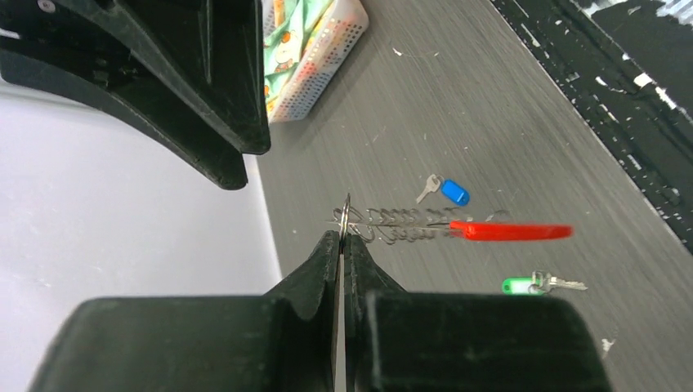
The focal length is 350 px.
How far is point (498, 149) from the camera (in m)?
0.441
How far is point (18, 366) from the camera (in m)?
0.568
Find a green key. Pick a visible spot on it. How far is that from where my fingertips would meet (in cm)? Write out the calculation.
Where the fingertips would meet: at (340, 240), depth ≈ 14.9 cm
Green key: at (523, 285), depth ≈ 40.3 cm
Forward = object depth − fingertip depth = 40.3 − 14.9 = 25.4 cm
Right of the fingertips ≈ 20.6 cm
Down from the fingertips ≈ 8.2 cm
Total distance = √(forward² + right² + down²) = √(25.4² + 20.6² + 8.2²) = 33.7 cm
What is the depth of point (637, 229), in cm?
32.5
